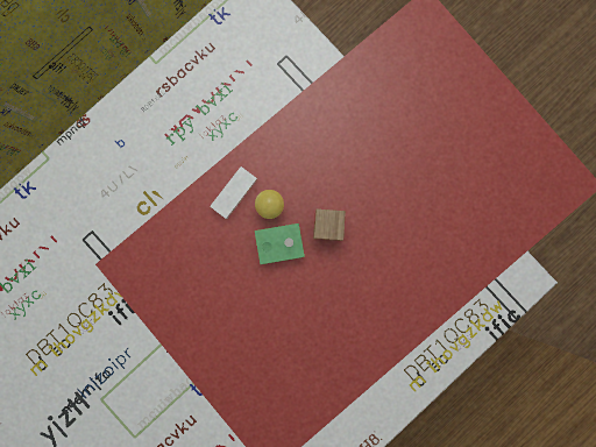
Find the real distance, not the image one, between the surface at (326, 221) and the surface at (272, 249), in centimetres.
8
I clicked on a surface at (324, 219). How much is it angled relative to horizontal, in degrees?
0
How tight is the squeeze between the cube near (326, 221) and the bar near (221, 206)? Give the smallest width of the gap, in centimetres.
9
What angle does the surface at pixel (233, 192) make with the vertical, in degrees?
90
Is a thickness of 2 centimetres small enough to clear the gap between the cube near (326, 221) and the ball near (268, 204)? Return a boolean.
True
